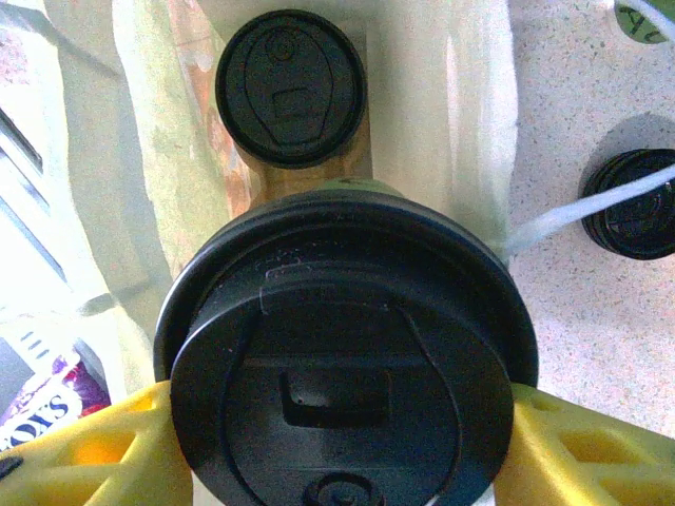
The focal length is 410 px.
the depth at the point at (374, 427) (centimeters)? approximately 7.8 cm
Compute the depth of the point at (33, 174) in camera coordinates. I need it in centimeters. approximately 35.9 cm
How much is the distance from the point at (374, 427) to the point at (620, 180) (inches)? approximately 13.9 in
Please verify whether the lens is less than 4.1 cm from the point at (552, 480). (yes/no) no
